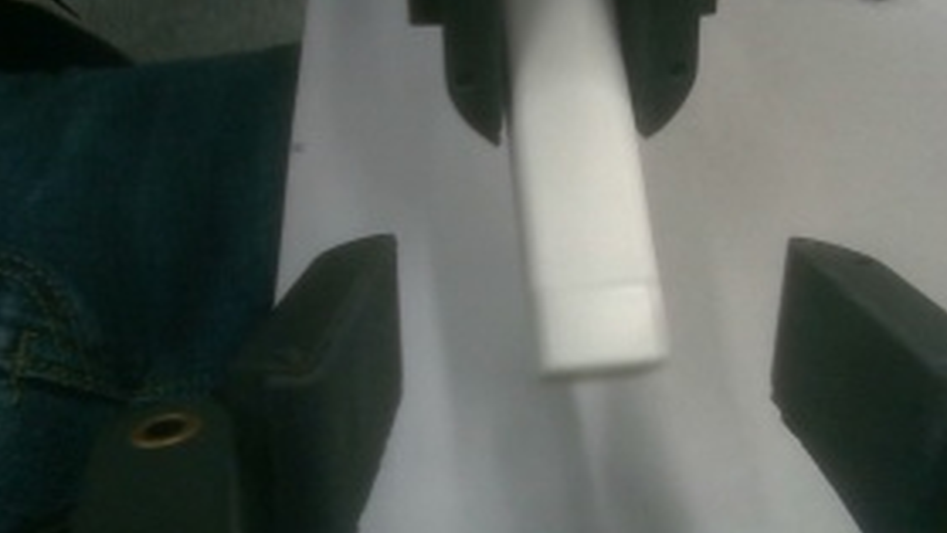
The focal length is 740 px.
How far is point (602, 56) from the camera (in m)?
0.119
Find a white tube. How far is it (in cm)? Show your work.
Pixel: (571, 127)
Edges: (510, 118), (628, 103)
Span in pixels = √((628 - 510)² + (118 - 103)²) = 119 px
Physical span ≈ 1.9 cm
Depth = focal length × physical span / span in pixels = 740 × 1.9 / 119 = 11.8 cm
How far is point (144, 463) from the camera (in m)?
0.060
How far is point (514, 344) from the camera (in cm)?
15.3
